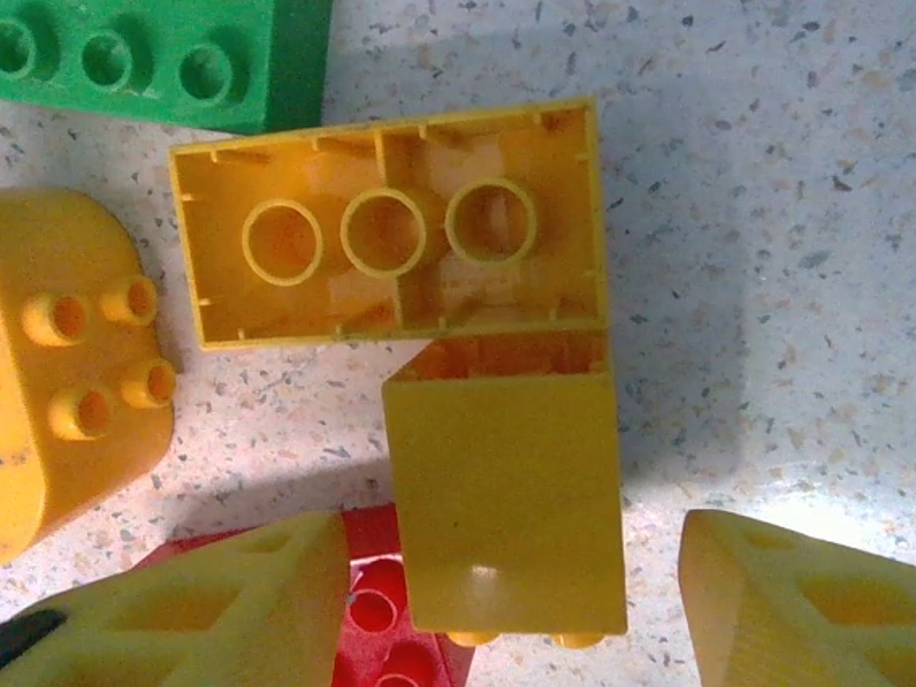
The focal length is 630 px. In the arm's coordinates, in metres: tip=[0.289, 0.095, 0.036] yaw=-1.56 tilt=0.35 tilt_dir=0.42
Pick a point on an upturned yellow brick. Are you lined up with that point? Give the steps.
Upturned yellow brick: pixel (388, 248)
Spot straight below the gripper: (512, 543)
Offset right in the picture ≈ -0.022 m
Offset up in the picture ≈ 0.043 m
Picture right, in the arm's axes = (cos(yaw), sin(yaw)) = (cos(-1.56), sin(-1.56)) = (0.011, -1.000)
Picture up, in the arm's axes = (-sin(yaw), cos(yaw)) = (1.000, 0.011)
Move = offset right × picture right + offset up × picture up = -0.022 × (0.011, -1.000) + 0.043 × (1.000, 0.011) = (0.043, 0.022) m
Target = tip + move = (0.289, 0.095) + (0.043, 0.022) = (0.332, 0.117) m
Distance to move = √(0.043² + 0.022²) = 0.048 m
Lined up (within 0.02 m)? 0.048 ≥ 0.02, so no
